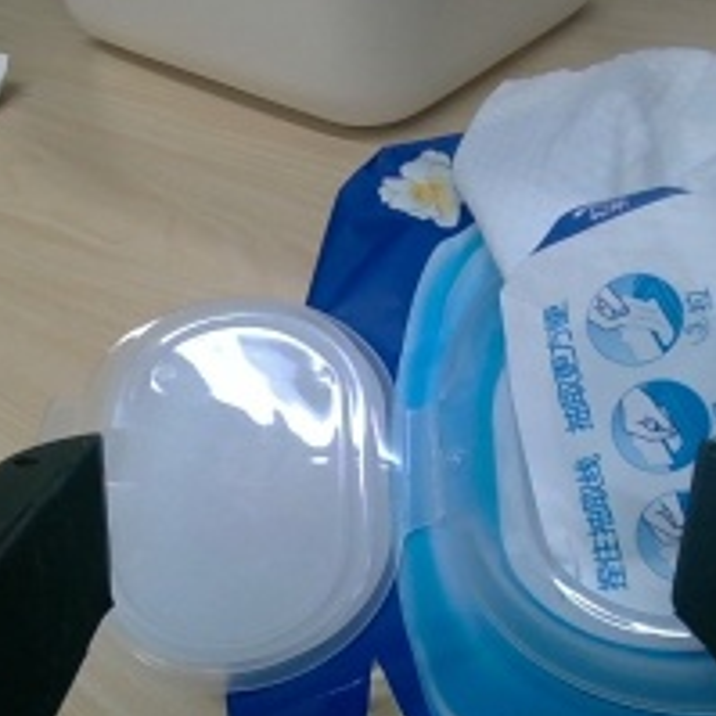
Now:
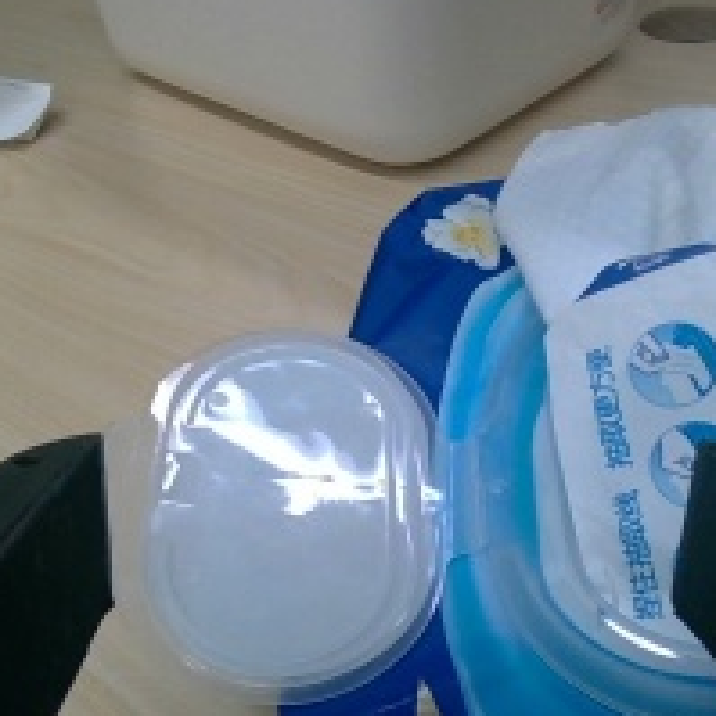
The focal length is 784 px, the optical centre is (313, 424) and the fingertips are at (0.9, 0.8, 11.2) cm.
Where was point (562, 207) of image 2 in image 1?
[521, 159]
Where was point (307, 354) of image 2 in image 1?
[260, 322]
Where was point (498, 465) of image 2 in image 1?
[457, 433]
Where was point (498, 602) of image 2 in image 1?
[456, 577]
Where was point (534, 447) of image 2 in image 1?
[494, 413]
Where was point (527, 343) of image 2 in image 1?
[486, 304]
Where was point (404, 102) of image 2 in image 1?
[369, 62]
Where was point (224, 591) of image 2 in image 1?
[170, 574]
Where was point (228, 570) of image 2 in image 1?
[174, 551]
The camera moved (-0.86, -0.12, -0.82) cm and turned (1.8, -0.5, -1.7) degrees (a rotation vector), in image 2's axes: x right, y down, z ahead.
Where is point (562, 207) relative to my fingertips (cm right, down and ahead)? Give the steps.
Same point in image 1: (521, 159)
Lens distortion: small
Corrected for the turn = (521, 159) rotated by (-1.8, 0.5, 1.7) degrees = (534, 192)
Parallax in x = 534 - 562 = -28 px
Pixels from centre = 534 - 313 = 221 px
Depth = (focal length * move right - pixels from centre * move ahead) / parallax = (784 * (-0.86) - 221 * (-0.82)) / (-28) = (-674.24 - (-181.22)) / (-28) = -493.02 / (-28) = 17.6 cm
Right of the camera = (x - centre x) * depth / focal length = (562 - 313) * 17.6 / 784 = 5.6 cm
Down from the camera = (y - centre y) * depth / focal length = (207 - 424) * 17.6 / 784 = -4.9 cm
Offset = (right, down, depth) - fingertips = (5.6, -4.9, 17.6) - (0.9, 0.8, 11.2) = (4.7, -5.7, 6.4) cm
Between the fingers? no
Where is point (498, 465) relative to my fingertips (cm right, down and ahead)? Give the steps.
Same point in image 1: (457, 433)
Lens distortion: small
Corrected for the turn = (457, 433) rotated by (-1.8, 0.5, 1.7) degrees = (464, 462)
Parallax in x = 464 - 498 = -34 px
Pixels from centre = 464 - 313 = 151 px
Depth = (focal length * move right - pixels from centre * move ahead) / parallax = (784 * (-0.86) - 151 * (-0.82)) / (-34) = (-674.24 - (-123.82)) / (-34) = -550.42 / (-34) = 16.2 cm
Right of the camera = (x - centre x) * depth / focal length = (498 - 313) * 16.2 / 784 = 3.8 cm
Down from the camera = (y - centre y) * depth / focal length = (465 - 424) * 16.2 / 784 = 0.8 cm
Offset = (right, down, depth) - fingertips = (3.8, 0.8, 16.2) - (0.9, 0.8, 11.2) = (2.9, 0.0, 5.0) cm
Between the fingers? no
